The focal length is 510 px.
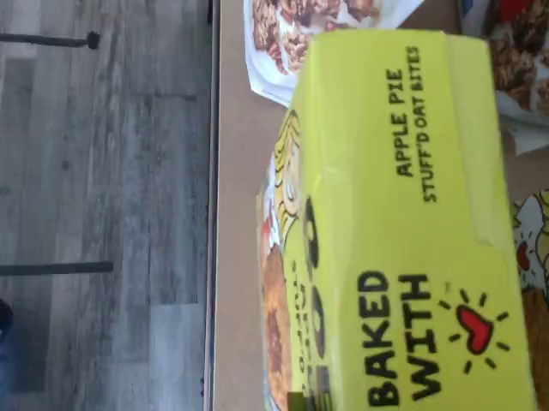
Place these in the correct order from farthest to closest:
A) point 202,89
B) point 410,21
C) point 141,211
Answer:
point 202,89 > point 141,211 > point 410,21

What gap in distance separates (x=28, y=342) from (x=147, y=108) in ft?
1.61

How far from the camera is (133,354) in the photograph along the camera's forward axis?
928mm

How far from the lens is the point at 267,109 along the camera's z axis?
291 mm

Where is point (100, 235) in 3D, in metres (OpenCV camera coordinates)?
(-0.339, 0.038, 0.972)

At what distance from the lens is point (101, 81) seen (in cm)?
105.0

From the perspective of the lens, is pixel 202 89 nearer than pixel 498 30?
No

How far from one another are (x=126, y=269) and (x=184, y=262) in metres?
0.10

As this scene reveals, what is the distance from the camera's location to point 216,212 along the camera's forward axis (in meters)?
0.28

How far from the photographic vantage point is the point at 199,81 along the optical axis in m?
1.08

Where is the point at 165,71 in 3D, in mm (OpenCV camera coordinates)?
(-242, -297, 1076)

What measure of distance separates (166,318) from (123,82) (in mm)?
483

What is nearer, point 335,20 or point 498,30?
point 335,20

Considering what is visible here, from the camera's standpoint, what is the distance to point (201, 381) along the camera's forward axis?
36.73 inches

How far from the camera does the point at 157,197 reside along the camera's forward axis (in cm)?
100.6

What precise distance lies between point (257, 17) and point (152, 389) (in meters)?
0.80

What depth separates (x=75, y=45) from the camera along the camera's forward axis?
3.488 feet

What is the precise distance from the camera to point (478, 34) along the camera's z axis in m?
0.30

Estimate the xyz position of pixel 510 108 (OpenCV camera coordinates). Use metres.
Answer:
(0.126, -0.059, 0.286)

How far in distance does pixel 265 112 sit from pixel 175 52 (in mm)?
874

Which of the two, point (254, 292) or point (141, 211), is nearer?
point (254, 292)

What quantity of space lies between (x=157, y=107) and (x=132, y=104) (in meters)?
0.05

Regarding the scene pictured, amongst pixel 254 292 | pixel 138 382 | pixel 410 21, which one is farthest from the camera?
pixel 138 382
